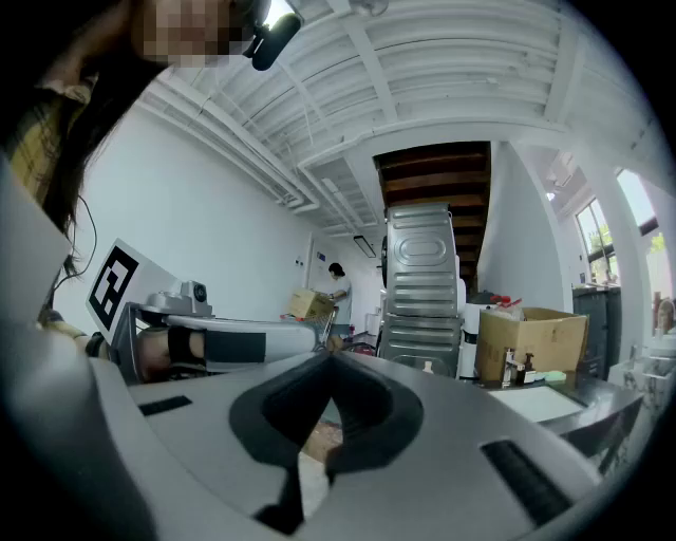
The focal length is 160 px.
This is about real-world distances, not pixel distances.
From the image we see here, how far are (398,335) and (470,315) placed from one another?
891mm

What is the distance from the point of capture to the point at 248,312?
161.0 cm

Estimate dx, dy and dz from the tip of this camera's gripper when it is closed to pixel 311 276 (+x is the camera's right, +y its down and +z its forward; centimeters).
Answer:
(-42.3, 1.0, 251.9)

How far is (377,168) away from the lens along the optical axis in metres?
1.521

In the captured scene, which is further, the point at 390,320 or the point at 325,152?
the point at 325,152

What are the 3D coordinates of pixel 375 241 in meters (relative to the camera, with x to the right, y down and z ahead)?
(0.801, -0.646, 3.227)

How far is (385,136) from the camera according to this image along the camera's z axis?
3.716 ft

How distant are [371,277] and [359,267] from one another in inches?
19.88

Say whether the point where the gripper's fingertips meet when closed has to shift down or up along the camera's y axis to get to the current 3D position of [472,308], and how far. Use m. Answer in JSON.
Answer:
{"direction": "down", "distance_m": 0.284}

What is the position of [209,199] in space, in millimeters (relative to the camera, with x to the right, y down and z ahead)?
(-1227, -709, 1220)

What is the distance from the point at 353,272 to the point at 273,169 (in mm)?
2598

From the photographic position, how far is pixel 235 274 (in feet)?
4.889

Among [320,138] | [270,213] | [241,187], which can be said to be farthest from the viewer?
[270,213]

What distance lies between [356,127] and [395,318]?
173.7cm

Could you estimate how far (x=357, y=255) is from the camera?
144.72 inches

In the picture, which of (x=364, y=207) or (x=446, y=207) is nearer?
(x=446, y=207)

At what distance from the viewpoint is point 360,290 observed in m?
3.756

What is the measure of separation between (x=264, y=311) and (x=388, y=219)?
65.54 inches

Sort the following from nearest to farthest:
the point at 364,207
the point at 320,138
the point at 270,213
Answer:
the point at 320,138
the point at 270,213
the point at 364,207

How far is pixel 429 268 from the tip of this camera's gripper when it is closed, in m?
1.069

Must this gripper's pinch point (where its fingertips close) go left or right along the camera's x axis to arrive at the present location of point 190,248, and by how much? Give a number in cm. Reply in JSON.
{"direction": "left", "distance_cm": 127.3}

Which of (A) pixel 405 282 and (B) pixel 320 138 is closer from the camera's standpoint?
(A) pixel 405 282

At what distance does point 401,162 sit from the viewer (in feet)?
4.692

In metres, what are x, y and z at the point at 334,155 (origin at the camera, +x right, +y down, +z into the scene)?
(-0.026, -1.186, 1.411)

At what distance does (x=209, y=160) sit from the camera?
1.153 m

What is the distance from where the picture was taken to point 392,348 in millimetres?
971

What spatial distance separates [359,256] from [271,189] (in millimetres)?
2441
